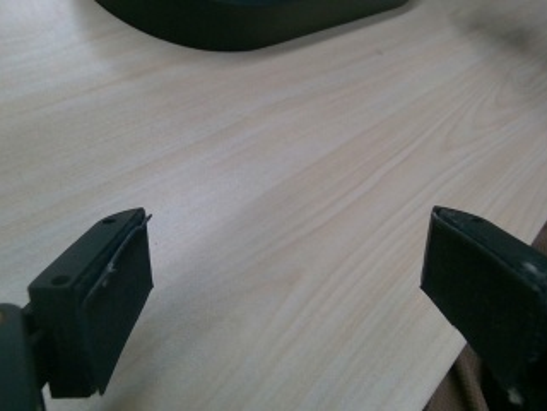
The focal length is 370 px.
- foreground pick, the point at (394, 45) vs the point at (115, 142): the point at (115, 142)
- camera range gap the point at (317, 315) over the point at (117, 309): 8 cm
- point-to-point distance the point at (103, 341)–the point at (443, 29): 34 cm
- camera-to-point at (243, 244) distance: 15 cm
